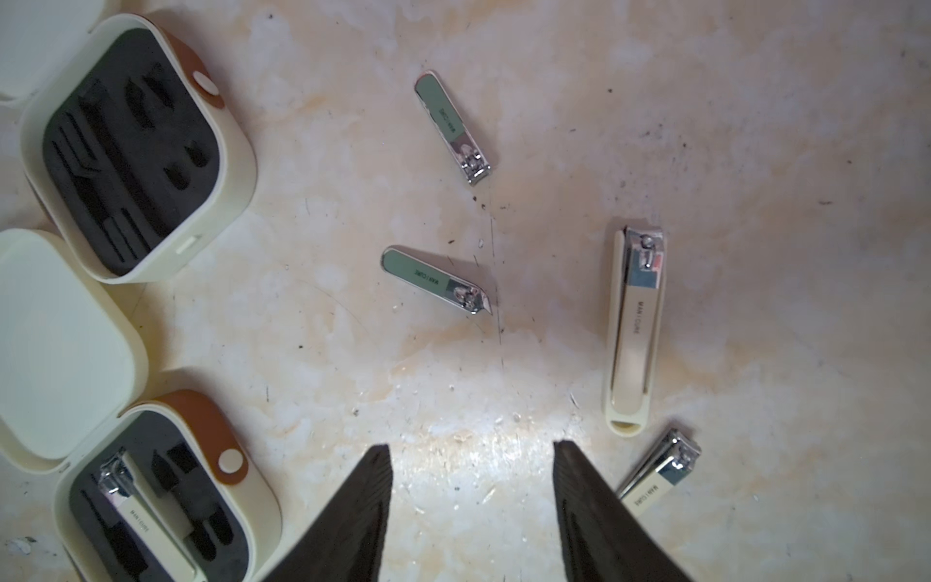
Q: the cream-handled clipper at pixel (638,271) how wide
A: 2.2 cm or so.
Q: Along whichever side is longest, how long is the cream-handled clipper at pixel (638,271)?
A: 9.0 cm.
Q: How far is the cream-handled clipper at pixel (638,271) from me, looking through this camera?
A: Roughly 14.3 cm.
